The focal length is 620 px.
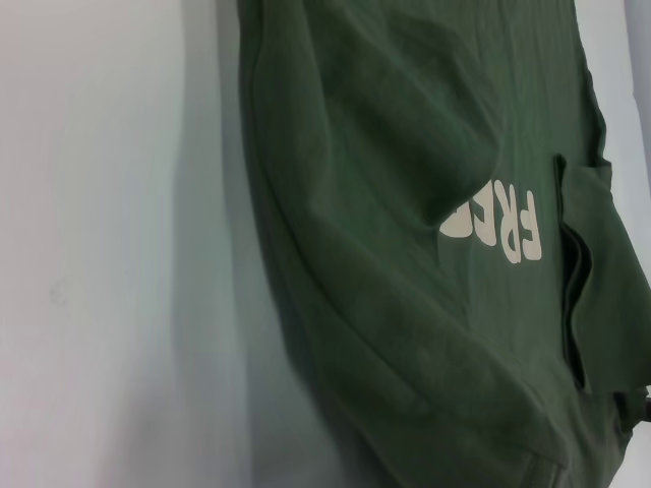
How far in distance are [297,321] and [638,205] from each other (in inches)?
25.69

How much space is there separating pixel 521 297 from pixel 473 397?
0.170 m

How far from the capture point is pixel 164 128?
0.553 feet

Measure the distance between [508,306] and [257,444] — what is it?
0.209m

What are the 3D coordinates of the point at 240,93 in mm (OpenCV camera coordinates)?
(-25, -49, 196)

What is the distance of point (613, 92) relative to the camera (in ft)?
2.310

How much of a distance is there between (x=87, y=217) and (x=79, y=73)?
3.5 centimetres

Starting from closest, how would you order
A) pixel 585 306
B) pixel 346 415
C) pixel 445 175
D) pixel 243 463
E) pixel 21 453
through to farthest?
pixel 21 453, pixel 243 463, pixel 346 415, pixel 445 175, pixel 585 306

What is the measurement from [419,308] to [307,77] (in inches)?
3.34

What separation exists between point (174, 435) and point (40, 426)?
0.119 feet

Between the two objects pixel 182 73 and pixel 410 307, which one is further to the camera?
pixel 410 307

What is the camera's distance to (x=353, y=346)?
19.9 cm

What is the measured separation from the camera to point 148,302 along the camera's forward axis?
15.6 cm

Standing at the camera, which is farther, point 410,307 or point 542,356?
point 542,356

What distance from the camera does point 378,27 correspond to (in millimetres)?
251

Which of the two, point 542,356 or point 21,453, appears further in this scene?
point 542,356

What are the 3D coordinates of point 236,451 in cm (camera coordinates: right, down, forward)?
(-2.3, 5.7, 17.4)

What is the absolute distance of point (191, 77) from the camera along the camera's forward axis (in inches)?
7.08

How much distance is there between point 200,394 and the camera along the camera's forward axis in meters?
0.166

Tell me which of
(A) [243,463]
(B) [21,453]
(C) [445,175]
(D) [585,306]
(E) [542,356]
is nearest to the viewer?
(B) [21,453]

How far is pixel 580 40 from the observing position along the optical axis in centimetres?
57.8

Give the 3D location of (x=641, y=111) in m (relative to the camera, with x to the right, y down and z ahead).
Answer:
(0.442, -0.188, 0.859)

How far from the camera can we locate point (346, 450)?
0.214 meters
